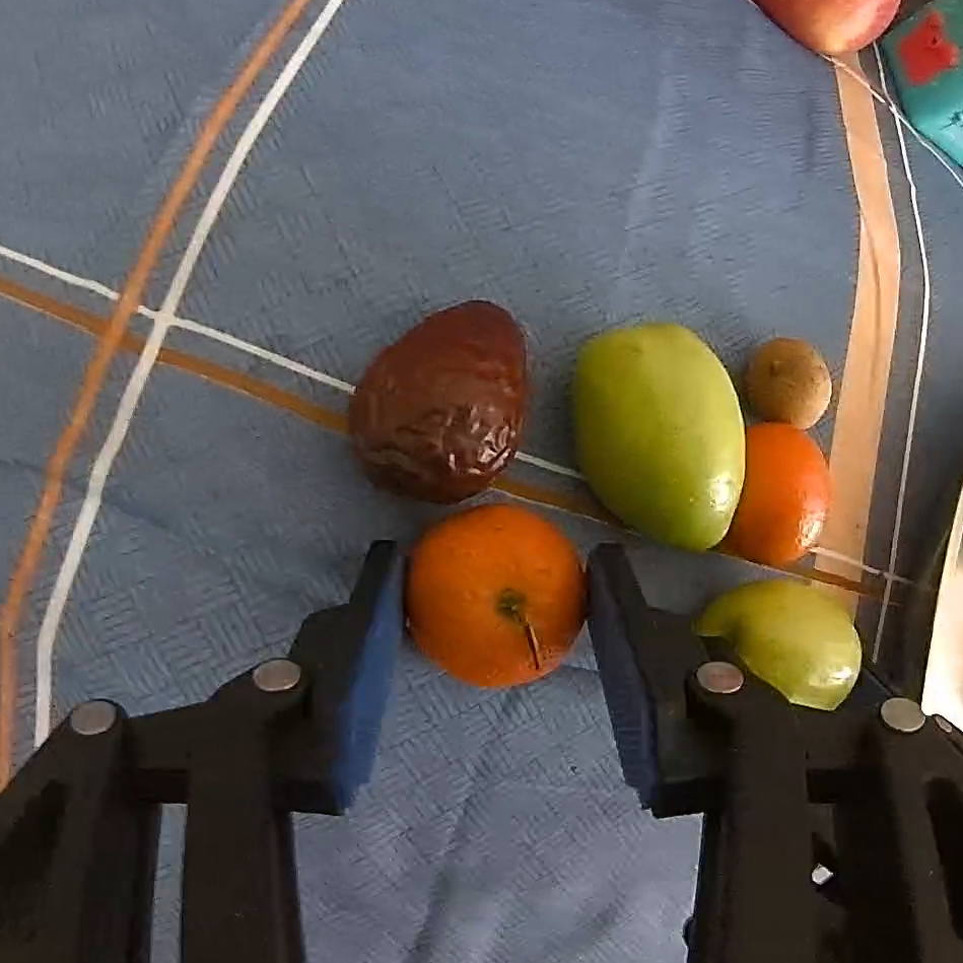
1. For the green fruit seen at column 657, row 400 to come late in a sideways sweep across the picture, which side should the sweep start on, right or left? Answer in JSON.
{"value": "left"}
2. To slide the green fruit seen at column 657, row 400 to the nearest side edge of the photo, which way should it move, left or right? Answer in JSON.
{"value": "right"}
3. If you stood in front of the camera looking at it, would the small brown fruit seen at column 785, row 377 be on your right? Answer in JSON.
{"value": "no"}
